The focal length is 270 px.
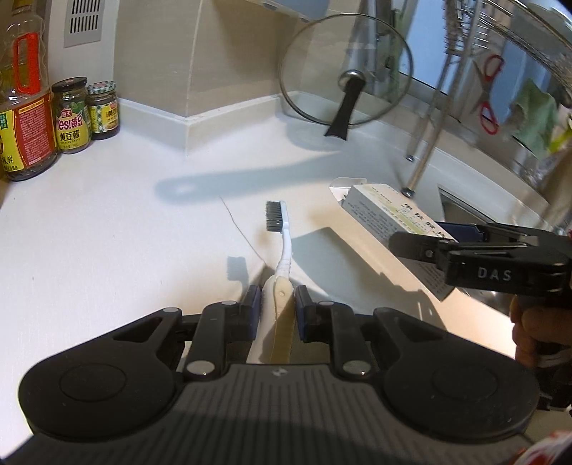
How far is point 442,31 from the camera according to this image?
0.556 m

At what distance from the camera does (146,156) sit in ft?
1.224

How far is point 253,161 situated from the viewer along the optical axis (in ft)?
1.390

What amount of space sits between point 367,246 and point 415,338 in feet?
0.843

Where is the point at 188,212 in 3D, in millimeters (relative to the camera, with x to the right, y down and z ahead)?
(-106, -19, 300)

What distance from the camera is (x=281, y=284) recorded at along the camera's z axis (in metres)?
0.151

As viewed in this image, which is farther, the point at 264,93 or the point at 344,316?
the point at 264,93

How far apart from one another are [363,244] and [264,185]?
0.523ft

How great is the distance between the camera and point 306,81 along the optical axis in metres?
0.691

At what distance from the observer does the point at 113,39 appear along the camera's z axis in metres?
0.339

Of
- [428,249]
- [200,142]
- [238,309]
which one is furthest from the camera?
[200,142]

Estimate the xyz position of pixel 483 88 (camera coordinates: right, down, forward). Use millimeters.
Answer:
(515, -351, 451)

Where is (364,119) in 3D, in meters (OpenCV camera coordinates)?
(0.240, -0.303, 0.672)

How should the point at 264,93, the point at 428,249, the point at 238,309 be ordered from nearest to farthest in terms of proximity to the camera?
1. the point at 238,309
2. the point at 428,249
3. the point at 264,93

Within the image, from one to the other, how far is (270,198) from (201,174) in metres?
0.105

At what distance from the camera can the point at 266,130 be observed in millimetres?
546

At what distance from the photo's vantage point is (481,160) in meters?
0.585

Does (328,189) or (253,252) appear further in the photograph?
(328,189)

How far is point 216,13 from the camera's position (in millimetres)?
288

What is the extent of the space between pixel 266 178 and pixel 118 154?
9.71 inches

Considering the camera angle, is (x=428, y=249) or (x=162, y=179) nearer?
(x=428, y=249)

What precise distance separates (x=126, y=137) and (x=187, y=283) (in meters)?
0.341

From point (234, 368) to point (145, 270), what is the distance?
20.2 cm
